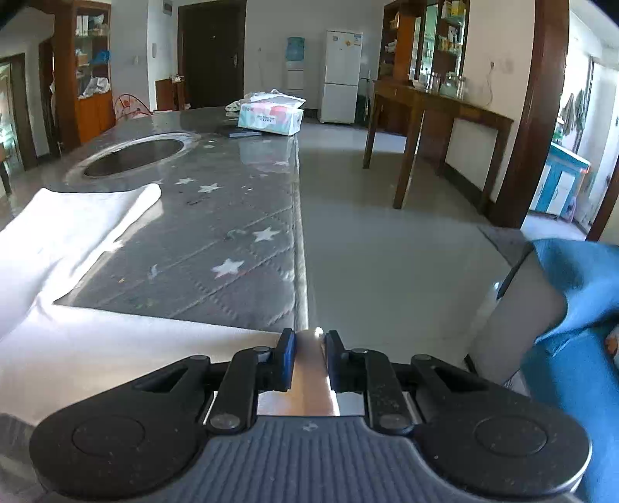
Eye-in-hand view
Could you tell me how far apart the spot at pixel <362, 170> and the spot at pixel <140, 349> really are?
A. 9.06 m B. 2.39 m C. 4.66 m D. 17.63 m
B
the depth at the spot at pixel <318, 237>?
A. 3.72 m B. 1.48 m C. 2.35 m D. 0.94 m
B
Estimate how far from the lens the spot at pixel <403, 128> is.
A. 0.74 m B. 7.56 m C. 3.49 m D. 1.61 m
C
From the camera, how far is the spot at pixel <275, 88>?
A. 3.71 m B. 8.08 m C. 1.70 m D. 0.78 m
A
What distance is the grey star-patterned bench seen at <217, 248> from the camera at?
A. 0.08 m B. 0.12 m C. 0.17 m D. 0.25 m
D
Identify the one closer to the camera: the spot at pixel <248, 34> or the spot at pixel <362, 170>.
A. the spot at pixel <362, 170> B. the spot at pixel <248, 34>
A
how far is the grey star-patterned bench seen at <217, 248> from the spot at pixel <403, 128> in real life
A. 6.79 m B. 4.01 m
B
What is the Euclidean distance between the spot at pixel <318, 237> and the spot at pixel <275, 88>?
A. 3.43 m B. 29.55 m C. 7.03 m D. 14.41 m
A
